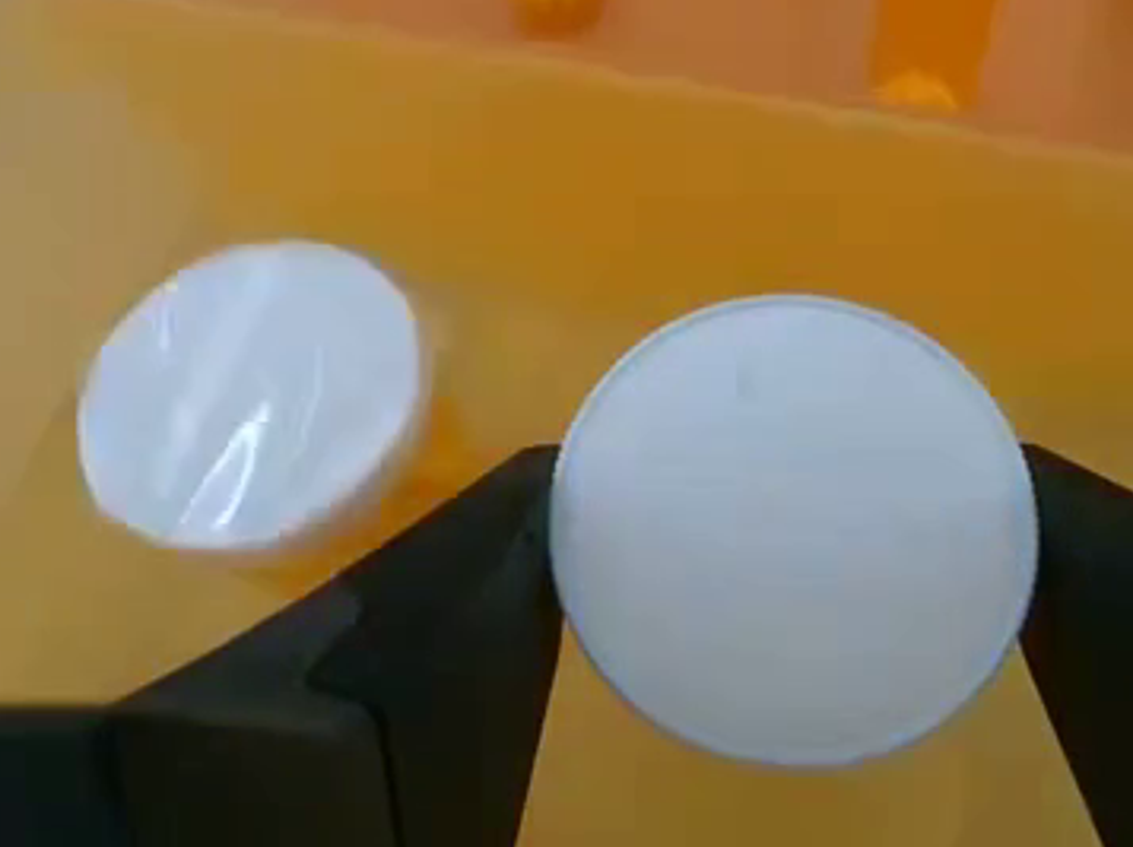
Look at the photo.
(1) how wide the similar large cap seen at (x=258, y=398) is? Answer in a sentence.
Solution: Edge to edge, the similar large cap seen at (x=258, y=398) spans 44 millimetres.
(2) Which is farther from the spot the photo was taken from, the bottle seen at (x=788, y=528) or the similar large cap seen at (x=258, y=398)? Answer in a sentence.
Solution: Of the bottle seen at (x=788, y=528) and the similar large cap seen at (x=258, y=398), the more distant from the viewpoint is the similar large cap.
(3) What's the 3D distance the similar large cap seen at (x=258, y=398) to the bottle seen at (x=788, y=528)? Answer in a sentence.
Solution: A straight line from the similar large cap seen at (x=258, y=398) to the bottle seen at (x=788, y=528) would be 74 millimetres long.
